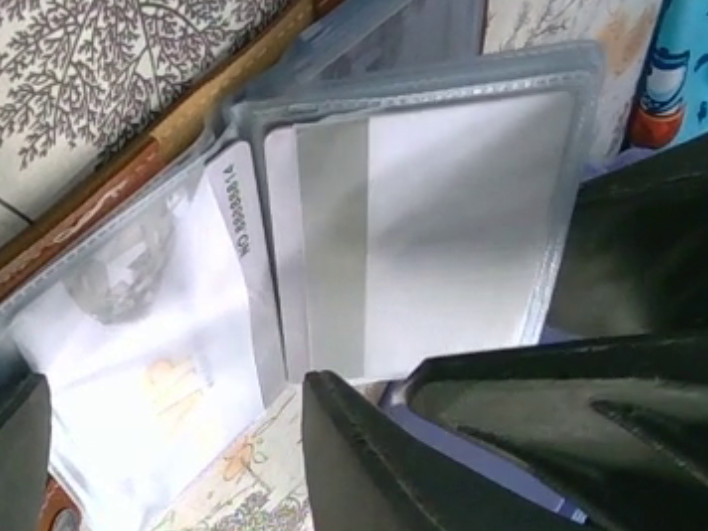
what is distance of the surface at <189, 319> to the camera
a: 86 millimeters b: 167 millimeters c: 626 millimeters d: 323 millimeters
b
what is distance of the surface at <116, 265> to the camera
a: 141 millimeters b: 207 millimeters
a
what is distance of the surface at <201, 50> to the camera
a: 76 millimeters b: 143 millimeters
b
what is distance of the surface at <181, 351> to the camera
a: 336 millimeters b: 170 millimeters
b
what is distance of the surface at <64, 82> to the camera
a: 337 millimeters b: 119 millimeters c: 200 millimeters
b
